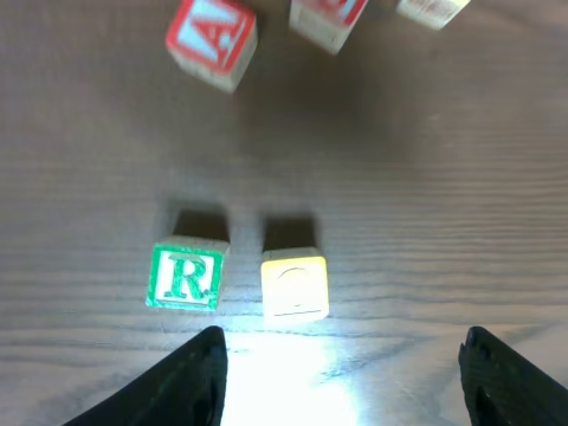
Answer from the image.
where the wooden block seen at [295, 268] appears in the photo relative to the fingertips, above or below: above
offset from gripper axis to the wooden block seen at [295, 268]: left 2.1 cm, down 2.9 cm
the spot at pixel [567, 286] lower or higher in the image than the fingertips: higher
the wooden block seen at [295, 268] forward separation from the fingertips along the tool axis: 7.8 cm
